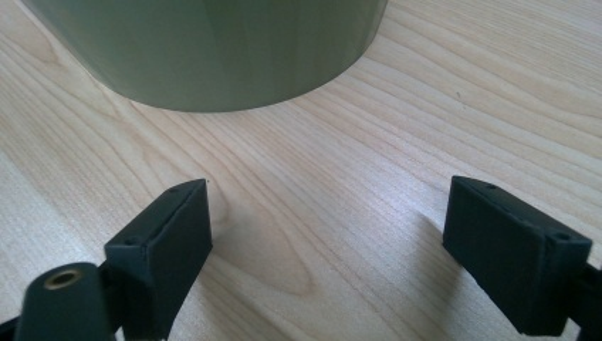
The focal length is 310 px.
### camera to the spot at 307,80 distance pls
5.0 in

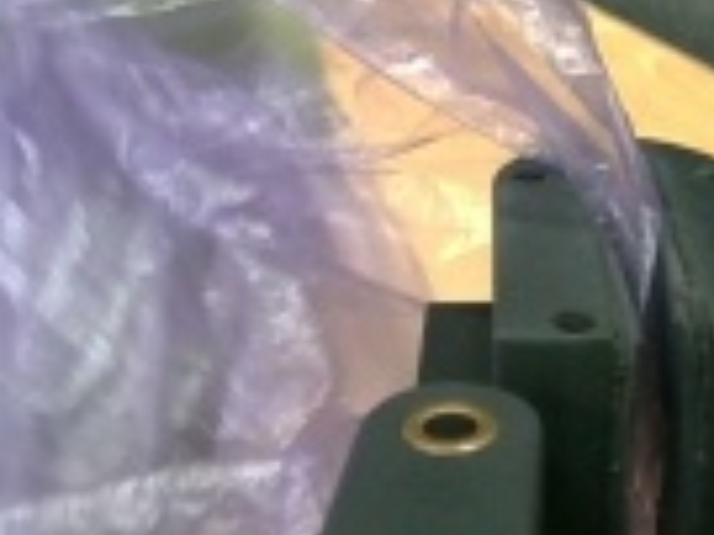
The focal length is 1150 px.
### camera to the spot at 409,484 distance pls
2.7 in

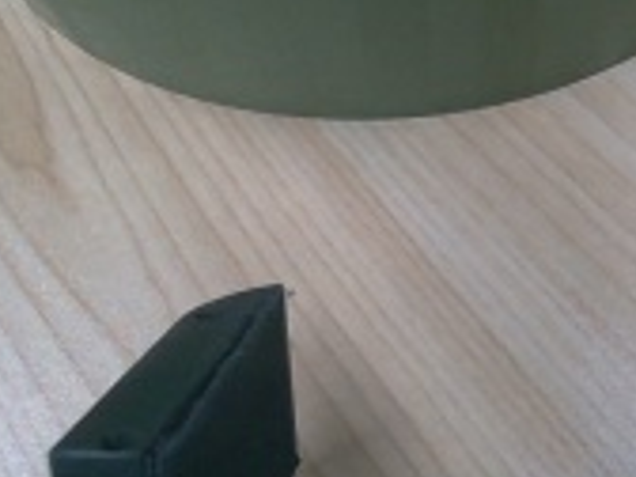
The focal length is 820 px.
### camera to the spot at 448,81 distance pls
5.1 in

